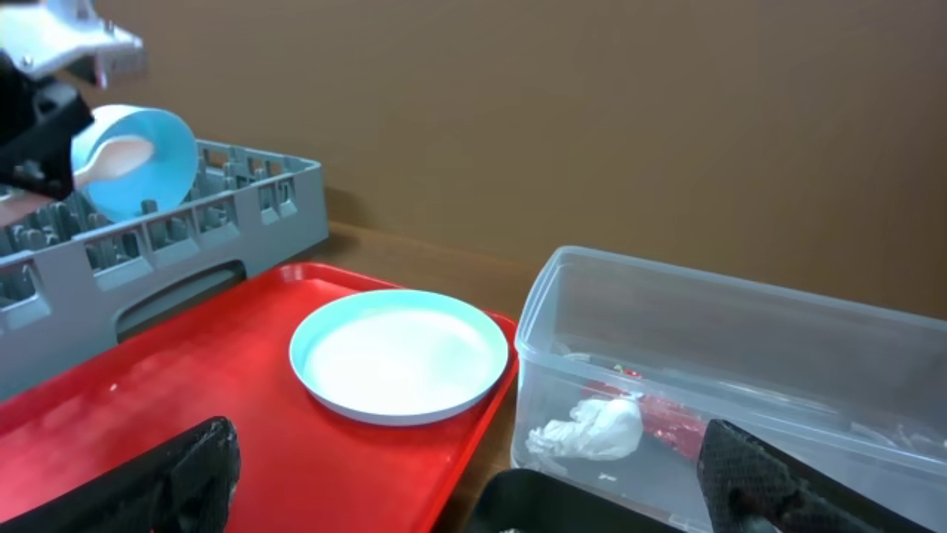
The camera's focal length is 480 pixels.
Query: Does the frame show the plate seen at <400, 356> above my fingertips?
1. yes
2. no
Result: 1
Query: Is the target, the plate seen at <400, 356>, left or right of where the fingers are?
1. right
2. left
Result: 2
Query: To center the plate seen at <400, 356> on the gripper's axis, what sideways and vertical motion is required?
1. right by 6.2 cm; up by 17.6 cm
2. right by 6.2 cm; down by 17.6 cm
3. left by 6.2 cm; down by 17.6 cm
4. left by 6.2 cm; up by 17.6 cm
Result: 3
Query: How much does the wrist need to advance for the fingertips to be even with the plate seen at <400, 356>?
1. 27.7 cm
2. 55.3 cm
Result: 1
